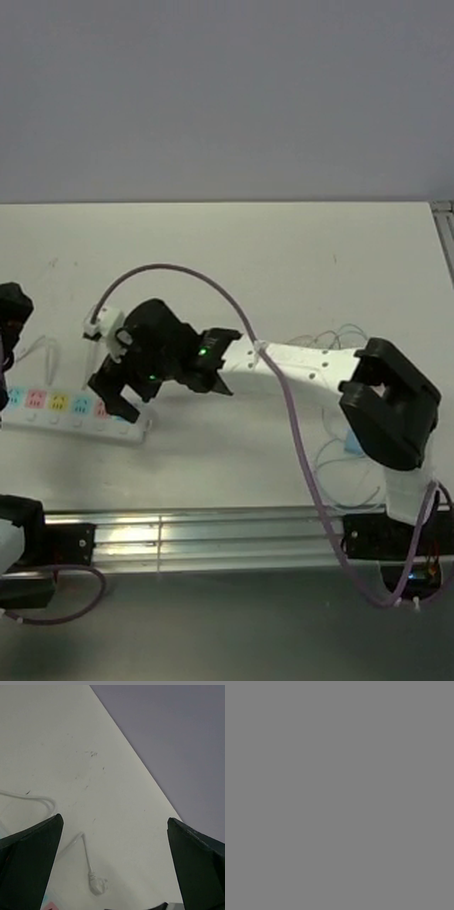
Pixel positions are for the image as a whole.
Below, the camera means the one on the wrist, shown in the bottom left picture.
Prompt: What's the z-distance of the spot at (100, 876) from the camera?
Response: 43.4 centimetres

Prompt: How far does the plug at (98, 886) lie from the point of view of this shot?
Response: 42.0 centimetres

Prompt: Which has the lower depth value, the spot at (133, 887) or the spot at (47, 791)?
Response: the spot at (47, 791)

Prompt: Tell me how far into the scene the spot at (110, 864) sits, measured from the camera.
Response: 46.1 centimetres

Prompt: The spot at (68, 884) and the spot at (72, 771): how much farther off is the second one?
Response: 7.7 centimetres

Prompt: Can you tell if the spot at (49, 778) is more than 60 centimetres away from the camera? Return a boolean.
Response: false

